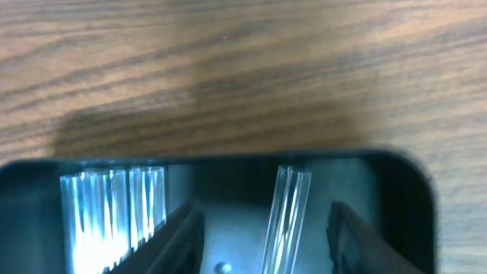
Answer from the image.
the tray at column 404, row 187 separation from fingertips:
0.073 m
